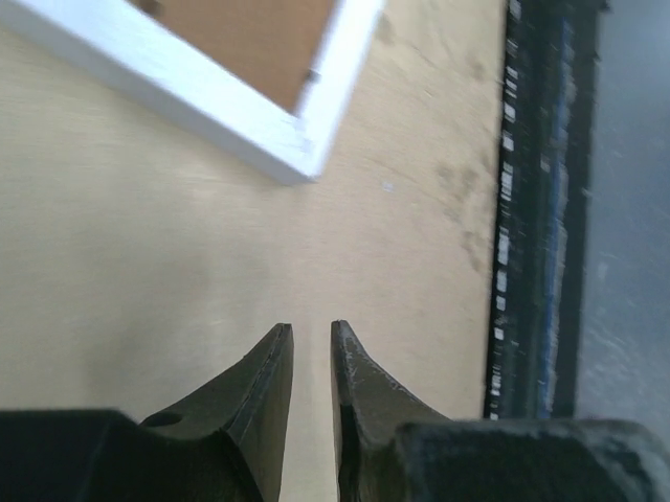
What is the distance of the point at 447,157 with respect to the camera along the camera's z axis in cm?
26.6

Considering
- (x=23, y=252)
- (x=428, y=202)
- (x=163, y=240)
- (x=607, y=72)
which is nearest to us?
(x=23, y=252)

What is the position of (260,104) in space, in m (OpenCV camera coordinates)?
(-0.029, -0.056, 0.172)

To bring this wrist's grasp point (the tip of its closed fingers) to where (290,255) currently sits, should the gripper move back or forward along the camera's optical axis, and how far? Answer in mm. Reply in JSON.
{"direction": "forward", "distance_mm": 55}

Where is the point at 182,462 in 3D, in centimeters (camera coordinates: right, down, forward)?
(-1.5, 2.1, 4.4)

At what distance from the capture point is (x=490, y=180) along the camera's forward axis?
11.54 inches

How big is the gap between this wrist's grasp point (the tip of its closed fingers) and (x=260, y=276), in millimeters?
55

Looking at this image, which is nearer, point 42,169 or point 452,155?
point 42,169

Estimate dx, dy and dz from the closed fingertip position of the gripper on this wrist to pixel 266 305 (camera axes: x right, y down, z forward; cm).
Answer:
(-2.3, -0.2, 4.9)

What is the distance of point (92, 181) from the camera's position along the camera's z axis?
0.505 ft

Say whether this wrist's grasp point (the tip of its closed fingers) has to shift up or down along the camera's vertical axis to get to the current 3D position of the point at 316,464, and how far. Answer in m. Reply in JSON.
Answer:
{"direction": "down", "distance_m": 0.078}

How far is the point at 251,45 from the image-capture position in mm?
176

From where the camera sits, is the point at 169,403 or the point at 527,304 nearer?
the point at 169,403

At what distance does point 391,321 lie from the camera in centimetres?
24.4

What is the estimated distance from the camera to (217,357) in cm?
18.4

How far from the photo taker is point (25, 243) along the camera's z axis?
0.143m

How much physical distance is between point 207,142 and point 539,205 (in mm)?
244

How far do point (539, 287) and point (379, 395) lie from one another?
0.912ft

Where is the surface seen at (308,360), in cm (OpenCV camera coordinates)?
(-1.3, 5.1, 21.2)

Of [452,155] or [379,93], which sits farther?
[452,155]

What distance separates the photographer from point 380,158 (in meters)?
0.234

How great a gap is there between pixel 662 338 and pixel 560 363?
8.68 inches

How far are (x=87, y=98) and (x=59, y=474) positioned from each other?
154 millimetres

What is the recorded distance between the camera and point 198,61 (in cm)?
15.7

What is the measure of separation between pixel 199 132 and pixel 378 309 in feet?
0.410

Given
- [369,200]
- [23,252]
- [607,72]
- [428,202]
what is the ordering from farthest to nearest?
[607,72], [428,202], [369,200], [23,252]

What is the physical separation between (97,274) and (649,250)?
48.9cm
